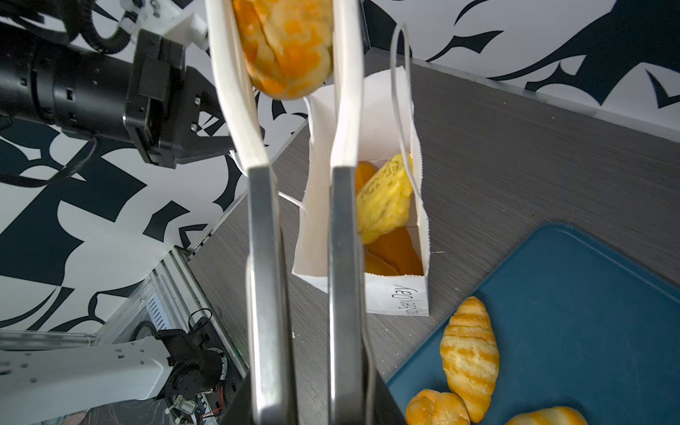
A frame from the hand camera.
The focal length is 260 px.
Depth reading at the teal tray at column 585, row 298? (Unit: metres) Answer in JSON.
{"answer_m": 0.389}
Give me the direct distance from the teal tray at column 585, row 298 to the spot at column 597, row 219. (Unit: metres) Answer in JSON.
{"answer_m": 0.117}
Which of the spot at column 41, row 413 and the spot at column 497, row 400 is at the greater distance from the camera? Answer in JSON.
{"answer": "spot at column 497, row 400"}
